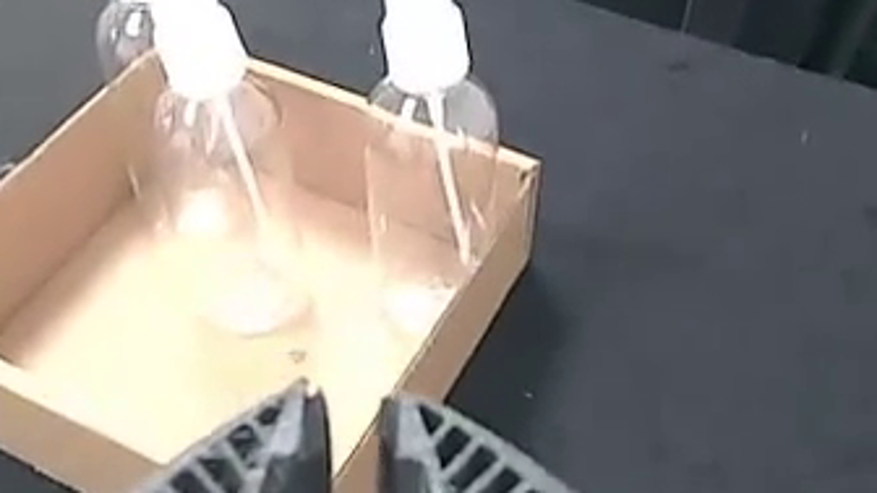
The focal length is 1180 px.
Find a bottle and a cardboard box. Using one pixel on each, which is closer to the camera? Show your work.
Bottle: pixel (429, 163), depth ≈ 33.5 cm
Cardboard box: pixel (45, 329), depth ≈ 38.8 cm
Depths: 33.5 < 38.8
Closer: bottle
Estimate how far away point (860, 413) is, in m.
0.36
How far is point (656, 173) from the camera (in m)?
0.42
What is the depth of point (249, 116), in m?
0.36
